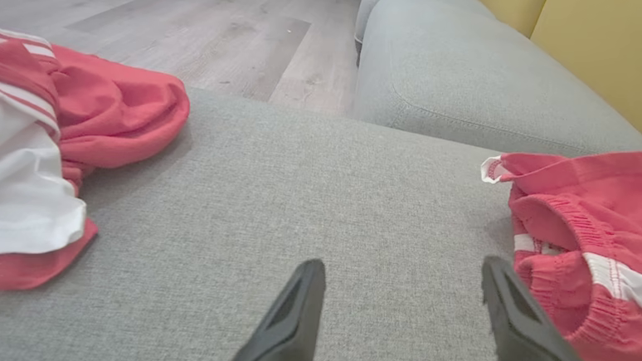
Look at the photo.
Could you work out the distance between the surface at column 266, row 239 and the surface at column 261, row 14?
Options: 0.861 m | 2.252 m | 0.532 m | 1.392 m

2.252 m

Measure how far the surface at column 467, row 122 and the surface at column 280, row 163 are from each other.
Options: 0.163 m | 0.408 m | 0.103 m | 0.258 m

0.408 m

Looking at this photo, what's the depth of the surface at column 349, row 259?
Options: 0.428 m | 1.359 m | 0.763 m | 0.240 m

0.240 m

